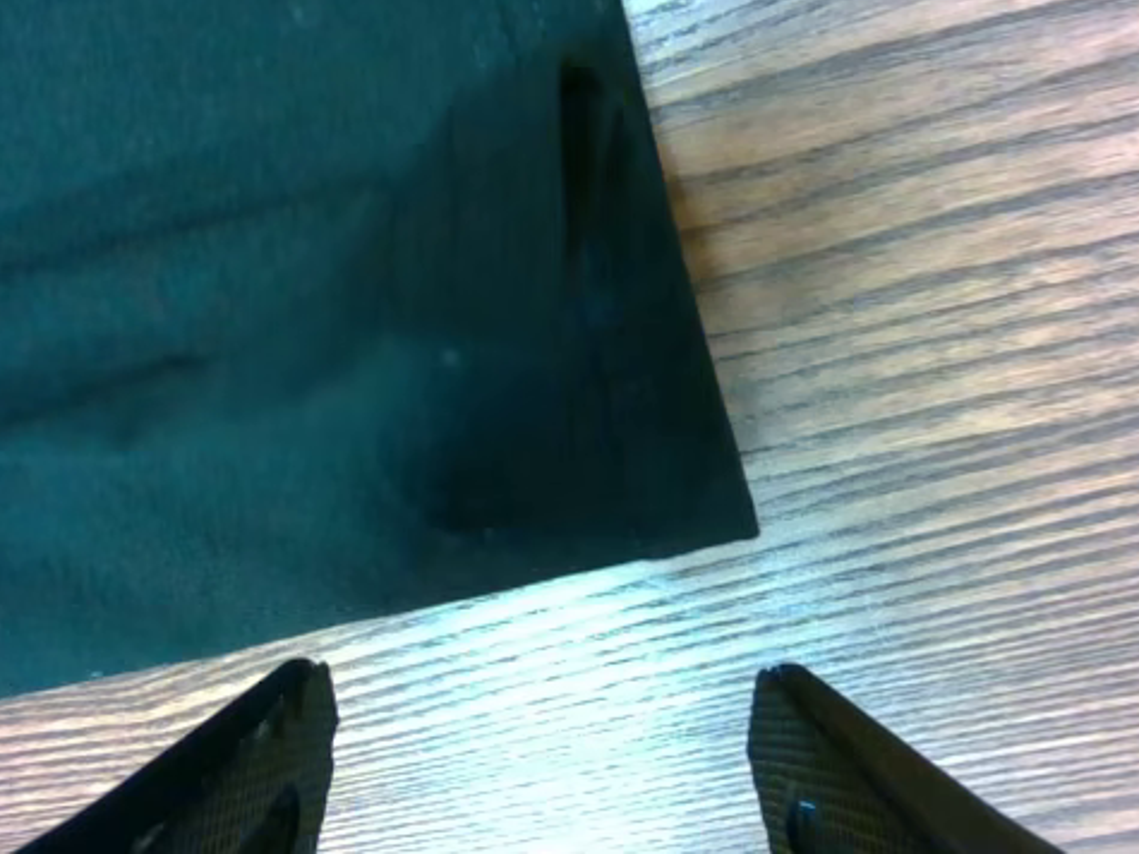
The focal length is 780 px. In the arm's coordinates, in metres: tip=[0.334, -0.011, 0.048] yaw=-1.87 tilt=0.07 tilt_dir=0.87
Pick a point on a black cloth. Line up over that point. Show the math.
Black cloth: pixel (245, 365)
Where the gripper would land: (560, 489)
Gap right in the image ≈ -0.058 m
Gap up in the image ≈ 0.022 m
Image right, in the arm's axes = (cos(yaw), sin(yaw)) = (cos(-1.87), sin(-1.87)) = (-0.295, -0.956)
Image up, in the arm's axes = (-sin(yaw), cos(yaw)) = (0.956, -0.295)
Move = gap right × image right + gap up × image up = -0.058 × (-0.295, -0.956) + 0.022 × (0.956, -0.295) = (0.038, 0.049) m
Target = tip + move = (0.334, -0.011) + (0.038, 0.049) = (0.372, 0.038) m
Distance to move = √(0.038² + 0.049²) = 0.062 m
Lined up already (within 0.02 m)? 0.062 ≥ 0.02, so no
